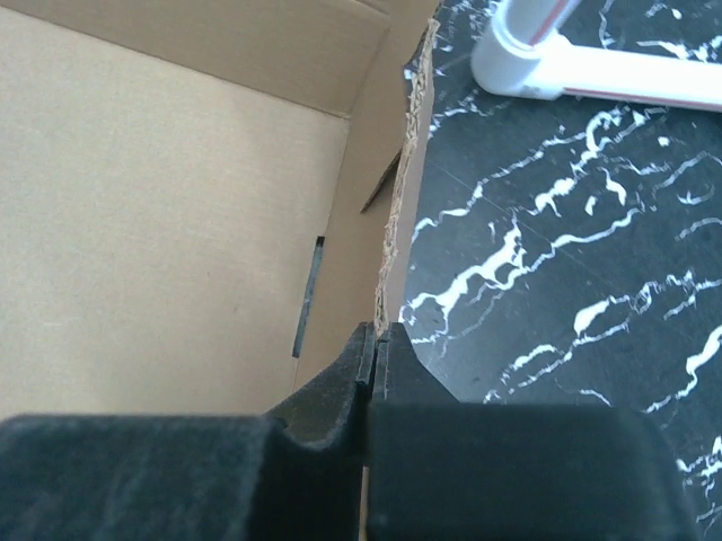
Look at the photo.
How far away from the viewer does the spot at pixel (x=319, y=158) sit?
Answer: 0.252 metres.
Are the camera and the spot at pixel (x=514, y=55) more than 0.3 metres apart? Return a boolean.
Answer: False
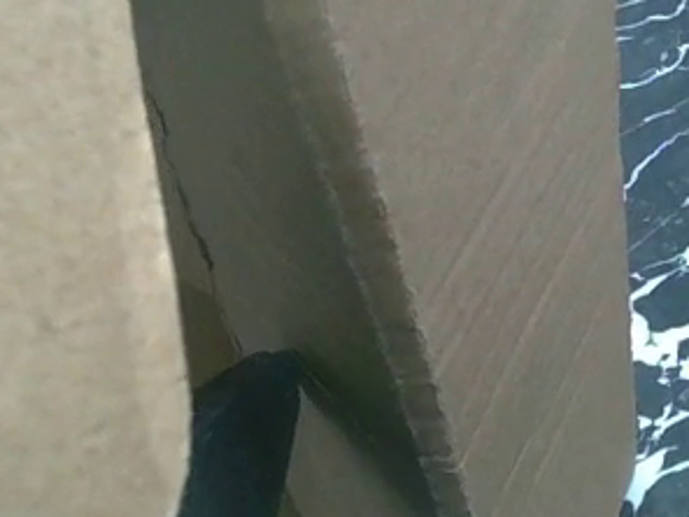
How far away from the viewer does the spot at pixel (x=448, y=497) sit?
Answer: 0.134 metres.
Are the camera and the spot at pixel (x=573, y=478) more than 0.3 metres apart? Return a boolean.
Answer: False
